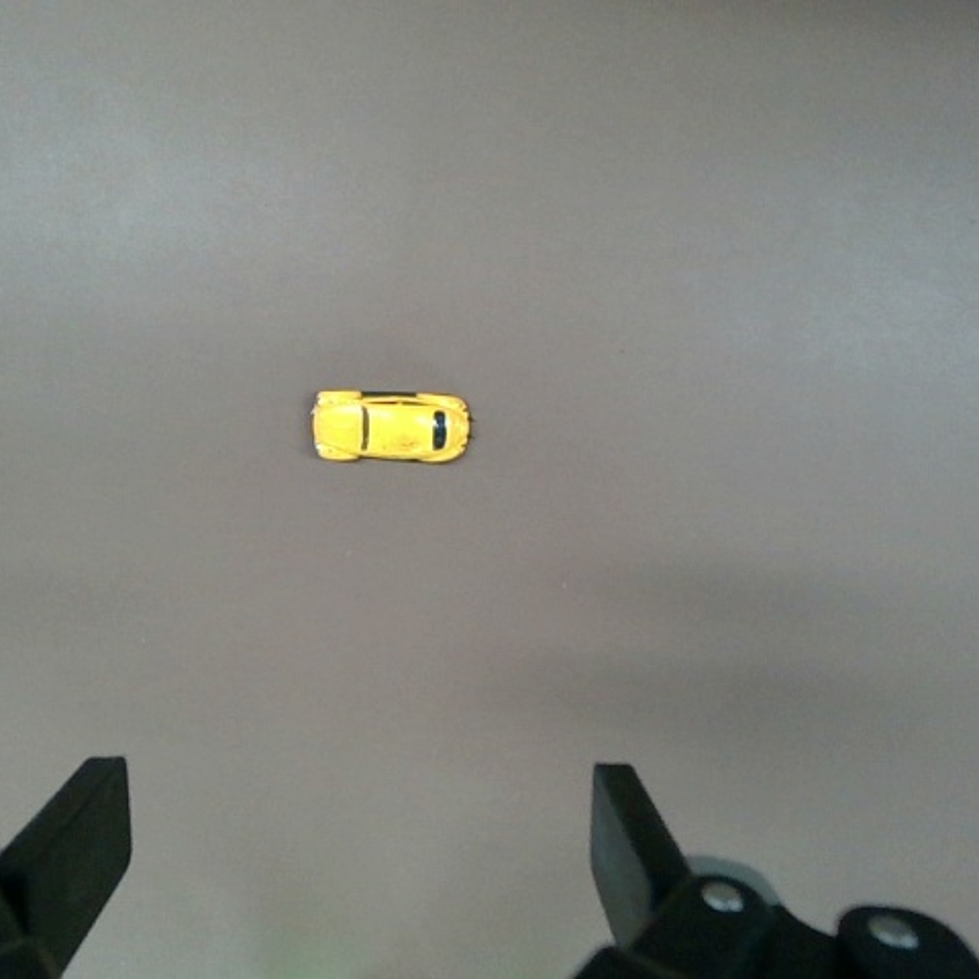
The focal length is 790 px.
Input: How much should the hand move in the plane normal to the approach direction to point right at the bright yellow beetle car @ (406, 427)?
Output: The gripper should go 0.2 in right and 2.4 in up.
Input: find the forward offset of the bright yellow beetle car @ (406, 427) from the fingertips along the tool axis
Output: Roughly 14.5 in ahead of the tips.
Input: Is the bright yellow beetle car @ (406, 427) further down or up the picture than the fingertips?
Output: The bright yellow beetle car @ (406, 427) is further up in the picture.
